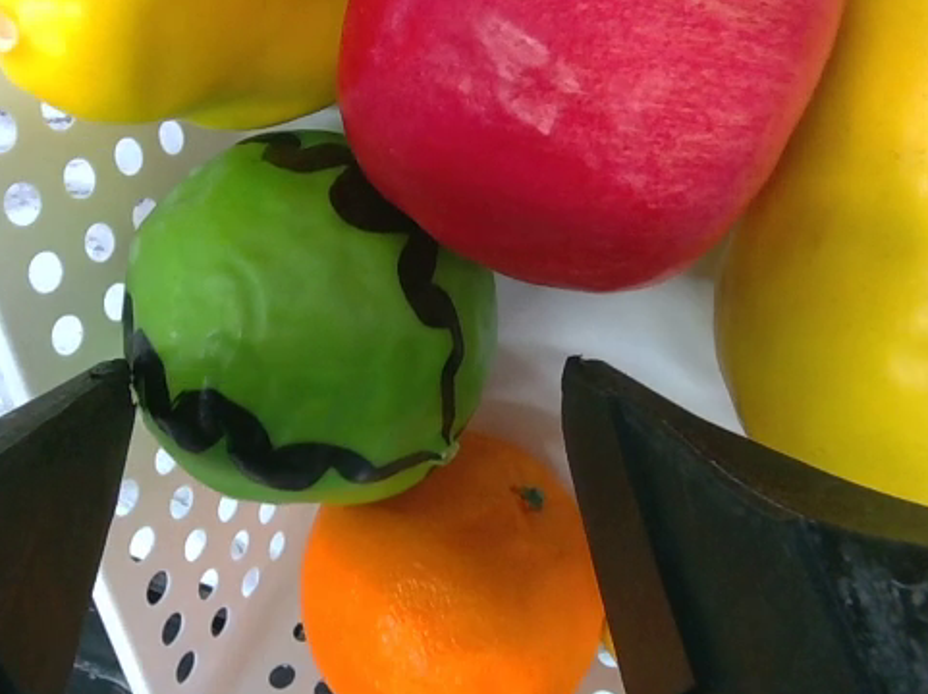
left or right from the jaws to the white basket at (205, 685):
Left
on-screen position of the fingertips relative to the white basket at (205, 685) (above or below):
Above
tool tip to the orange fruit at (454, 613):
5.4 cm
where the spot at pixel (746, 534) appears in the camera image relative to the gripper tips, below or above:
Below
